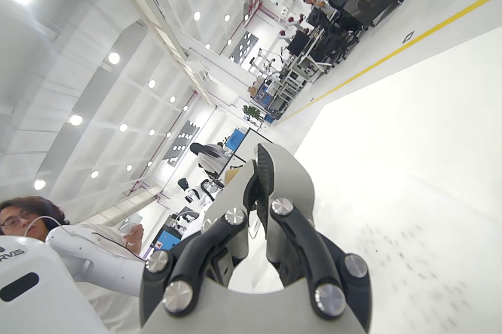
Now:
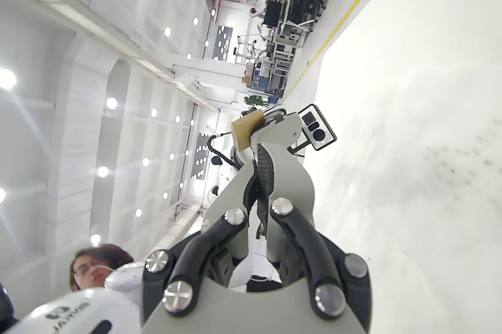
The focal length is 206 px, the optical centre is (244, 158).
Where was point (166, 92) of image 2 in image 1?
[172, 70]
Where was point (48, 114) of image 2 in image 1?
[46, 43]
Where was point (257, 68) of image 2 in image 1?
[266, 84]
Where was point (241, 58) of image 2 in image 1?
[256, 69]
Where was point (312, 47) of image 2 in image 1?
[321, 87]
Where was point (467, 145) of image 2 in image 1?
[391, 237]
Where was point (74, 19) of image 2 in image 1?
out of view
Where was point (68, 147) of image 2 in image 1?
[52, 82]
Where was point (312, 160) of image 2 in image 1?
hidden
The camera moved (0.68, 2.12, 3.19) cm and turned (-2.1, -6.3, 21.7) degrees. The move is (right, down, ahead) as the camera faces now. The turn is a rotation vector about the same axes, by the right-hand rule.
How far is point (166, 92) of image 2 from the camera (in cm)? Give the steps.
Same point in image 1: (172, 70)
Lens distortion: small
Without the rotation = (172, 70) rotated by (2.1, 6.3, -21.7) degrees = (168, 93)
Shift in x = 168 - 166 = 2 px, too small to triangulate
Estimated depth ≈ 510.6 cm
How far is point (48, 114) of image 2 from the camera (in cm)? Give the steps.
Same point in image 1: (46, 43)
Lens distortion: too large to triangulate
Estimated depth ≈ 253.8 cm
